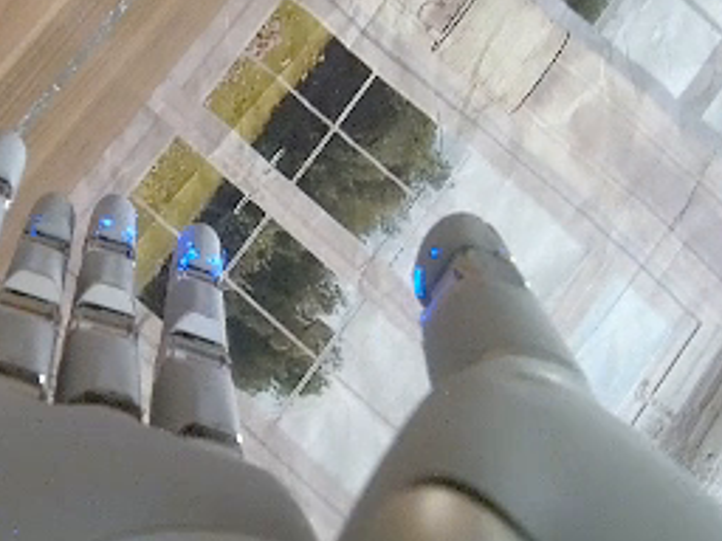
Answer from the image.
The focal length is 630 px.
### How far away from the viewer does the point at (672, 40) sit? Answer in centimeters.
82.3

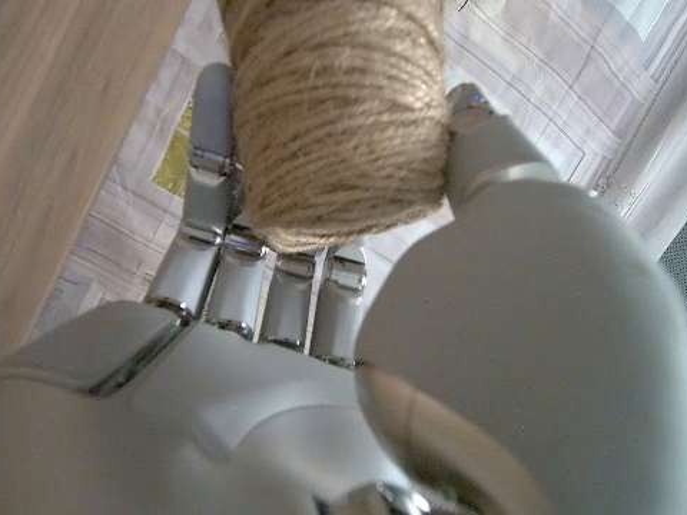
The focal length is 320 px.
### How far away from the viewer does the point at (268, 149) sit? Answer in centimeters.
7.8

